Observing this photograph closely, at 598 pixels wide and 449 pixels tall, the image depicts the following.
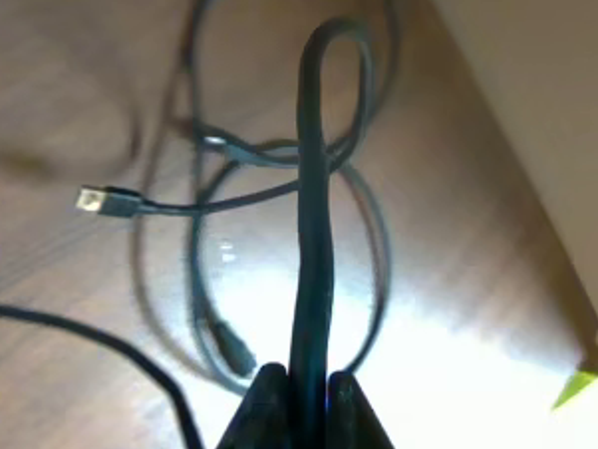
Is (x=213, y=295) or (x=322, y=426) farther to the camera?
(x=213, y=295)

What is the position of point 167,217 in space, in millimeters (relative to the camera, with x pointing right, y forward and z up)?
(-81, 401, 5)

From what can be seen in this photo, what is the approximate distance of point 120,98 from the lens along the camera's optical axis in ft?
1.256

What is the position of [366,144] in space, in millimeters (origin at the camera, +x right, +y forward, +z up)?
(51, 480, 61)

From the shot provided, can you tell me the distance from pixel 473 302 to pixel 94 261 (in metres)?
0.315

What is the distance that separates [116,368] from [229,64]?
20.1 centimetres

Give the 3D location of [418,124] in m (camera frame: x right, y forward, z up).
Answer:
(0.095, 0.506, 0.080)

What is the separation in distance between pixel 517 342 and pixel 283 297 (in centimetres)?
24.7

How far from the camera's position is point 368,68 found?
0.477m

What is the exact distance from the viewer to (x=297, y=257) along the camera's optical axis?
451 mm

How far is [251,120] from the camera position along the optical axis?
1.407 feet

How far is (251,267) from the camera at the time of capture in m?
0.432

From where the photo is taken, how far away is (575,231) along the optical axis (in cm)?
58.3

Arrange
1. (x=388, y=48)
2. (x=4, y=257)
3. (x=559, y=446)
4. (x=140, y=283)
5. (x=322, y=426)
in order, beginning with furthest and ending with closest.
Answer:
(x=559, y=446) > (x=388, y=48) > (x=140, y=283) > (x=4, y=257) > (x=322, y=426)

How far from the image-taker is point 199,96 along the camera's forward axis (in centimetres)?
40.9

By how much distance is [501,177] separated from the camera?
0.559 m

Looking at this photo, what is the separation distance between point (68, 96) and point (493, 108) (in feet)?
1.161

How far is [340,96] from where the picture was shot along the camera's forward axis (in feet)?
1.529

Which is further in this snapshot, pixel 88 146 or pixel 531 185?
pixel 531 185

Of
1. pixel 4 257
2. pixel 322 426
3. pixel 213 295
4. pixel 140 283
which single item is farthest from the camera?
pixel 213 295

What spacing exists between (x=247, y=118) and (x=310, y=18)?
0.297 feet

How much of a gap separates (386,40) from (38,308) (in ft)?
1.014

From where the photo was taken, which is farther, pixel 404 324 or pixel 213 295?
pixel 404 324
